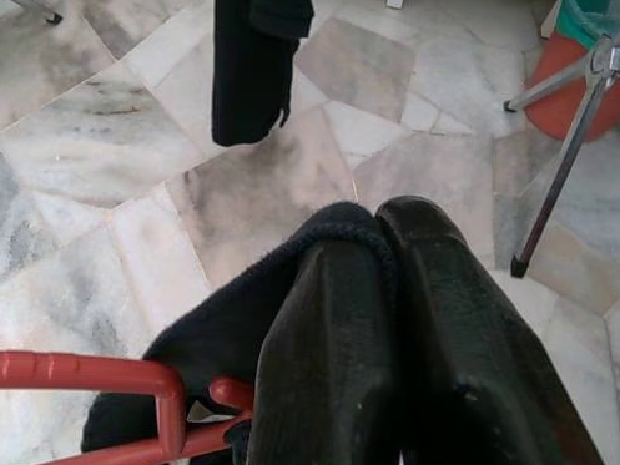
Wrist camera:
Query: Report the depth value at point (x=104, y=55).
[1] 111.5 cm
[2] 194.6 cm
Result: 1
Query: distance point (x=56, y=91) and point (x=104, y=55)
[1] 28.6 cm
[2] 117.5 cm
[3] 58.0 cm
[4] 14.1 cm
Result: 4
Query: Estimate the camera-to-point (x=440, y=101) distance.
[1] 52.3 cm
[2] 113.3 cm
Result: 2
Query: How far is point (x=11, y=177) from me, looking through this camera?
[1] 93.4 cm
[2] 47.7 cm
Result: 1
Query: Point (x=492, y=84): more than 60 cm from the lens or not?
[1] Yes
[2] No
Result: 1
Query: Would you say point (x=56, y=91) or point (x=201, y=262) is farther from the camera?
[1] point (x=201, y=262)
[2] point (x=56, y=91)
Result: 2
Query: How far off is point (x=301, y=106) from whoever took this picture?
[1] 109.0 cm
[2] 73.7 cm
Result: 1
